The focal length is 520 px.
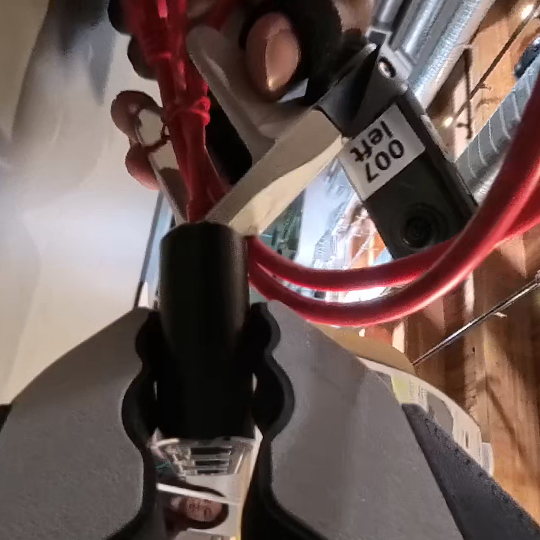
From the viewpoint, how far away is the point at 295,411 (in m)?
0.090

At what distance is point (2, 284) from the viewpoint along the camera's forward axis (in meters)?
0.148

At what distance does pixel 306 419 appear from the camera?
0.289 ft

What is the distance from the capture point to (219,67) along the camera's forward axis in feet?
0.546

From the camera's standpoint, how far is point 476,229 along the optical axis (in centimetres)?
10.6

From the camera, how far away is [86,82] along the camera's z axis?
0.700 ft

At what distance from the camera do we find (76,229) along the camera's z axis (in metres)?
0.229

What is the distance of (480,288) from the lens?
4.222 metres
